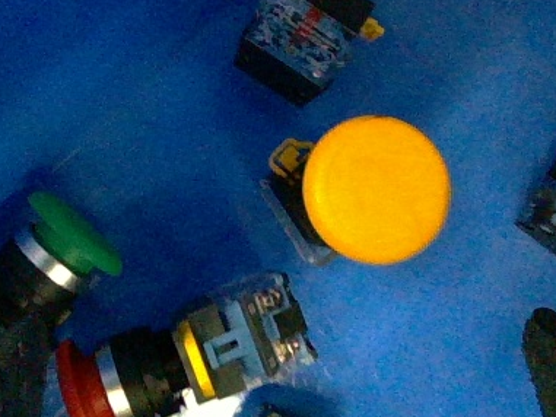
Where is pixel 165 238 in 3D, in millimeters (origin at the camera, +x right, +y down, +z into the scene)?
(-40, 11, 204)

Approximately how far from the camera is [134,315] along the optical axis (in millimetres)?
196

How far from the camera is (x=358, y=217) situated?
0.475 ft

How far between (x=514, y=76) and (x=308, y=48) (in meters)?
0.102

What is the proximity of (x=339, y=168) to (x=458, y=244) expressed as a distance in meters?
0.107

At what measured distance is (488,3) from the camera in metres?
0.249

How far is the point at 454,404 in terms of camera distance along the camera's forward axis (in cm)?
22.8

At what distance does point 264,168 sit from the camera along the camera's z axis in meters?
0.219

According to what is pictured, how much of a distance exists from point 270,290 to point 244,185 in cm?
4.8

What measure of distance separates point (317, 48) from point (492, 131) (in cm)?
8.9

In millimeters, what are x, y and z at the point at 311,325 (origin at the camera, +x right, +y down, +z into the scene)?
(12, 43, 215)

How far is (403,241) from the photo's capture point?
14.6cm

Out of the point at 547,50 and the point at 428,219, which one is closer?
the point at 428,219

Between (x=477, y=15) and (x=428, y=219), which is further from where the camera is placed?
(x=477, y=15)

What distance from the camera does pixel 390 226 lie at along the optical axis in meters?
0.146

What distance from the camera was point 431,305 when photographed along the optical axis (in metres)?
0.229

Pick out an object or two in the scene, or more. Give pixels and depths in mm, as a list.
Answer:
- yellow button (375, 188): 146 mm
- red button (137, 379): 171 mm

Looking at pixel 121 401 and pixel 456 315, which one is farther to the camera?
pixel 456 315
